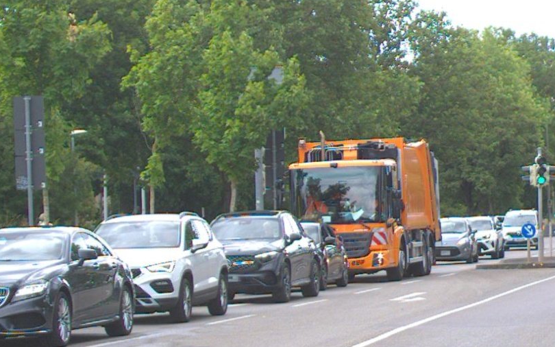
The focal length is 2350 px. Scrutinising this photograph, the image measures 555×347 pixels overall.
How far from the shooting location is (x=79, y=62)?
46567 mm

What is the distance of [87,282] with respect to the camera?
89.7 ft

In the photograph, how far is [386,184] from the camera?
5478 centimetres

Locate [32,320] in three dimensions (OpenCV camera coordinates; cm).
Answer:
(-275, 165, 2657)

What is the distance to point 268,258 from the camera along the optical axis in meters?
41.2

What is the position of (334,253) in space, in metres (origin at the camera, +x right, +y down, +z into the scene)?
(1.08, 1.50, 44.66)

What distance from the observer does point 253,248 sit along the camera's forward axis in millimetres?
41275

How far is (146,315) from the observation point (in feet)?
98.1

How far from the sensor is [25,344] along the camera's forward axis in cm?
2635

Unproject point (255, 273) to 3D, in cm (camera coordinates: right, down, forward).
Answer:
(-39, 174, 4101)

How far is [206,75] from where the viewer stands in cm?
5479

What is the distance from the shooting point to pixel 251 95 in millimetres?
62123
